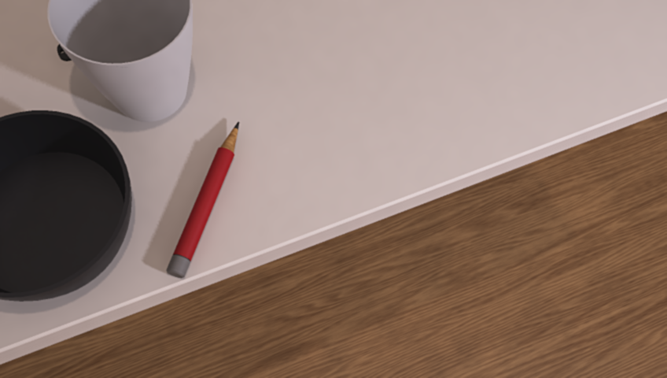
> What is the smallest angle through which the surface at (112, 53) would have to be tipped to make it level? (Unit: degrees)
78°
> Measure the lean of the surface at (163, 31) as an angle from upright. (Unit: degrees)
11°
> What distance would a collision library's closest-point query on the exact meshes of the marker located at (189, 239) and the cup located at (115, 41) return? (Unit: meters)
0.05 metres
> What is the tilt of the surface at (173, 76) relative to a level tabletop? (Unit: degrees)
80°
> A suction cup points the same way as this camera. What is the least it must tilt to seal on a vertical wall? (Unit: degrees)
66°
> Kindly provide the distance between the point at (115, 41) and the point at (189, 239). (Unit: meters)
0.18 metres
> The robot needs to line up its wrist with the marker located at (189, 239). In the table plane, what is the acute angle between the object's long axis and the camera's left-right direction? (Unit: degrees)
73°
